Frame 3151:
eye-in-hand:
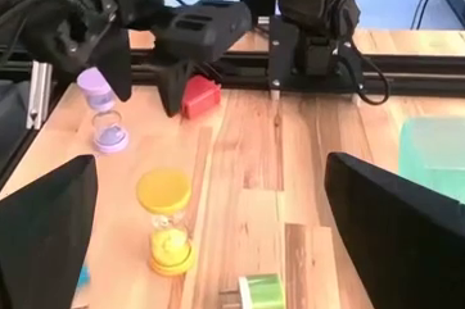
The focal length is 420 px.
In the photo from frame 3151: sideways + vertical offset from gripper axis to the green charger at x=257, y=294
The move is 5.0 cm right and 20.6 cm down.
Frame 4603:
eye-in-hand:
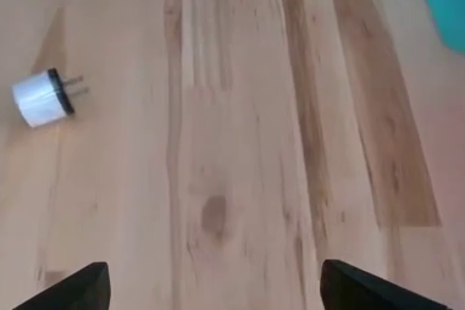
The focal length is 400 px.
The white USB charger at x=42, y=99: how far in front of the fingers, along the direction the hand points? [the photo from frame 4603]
That'd be 18.9 cm.
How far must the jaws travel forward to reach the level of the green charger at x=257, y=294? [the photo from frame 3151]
Close to 15.8 cm.
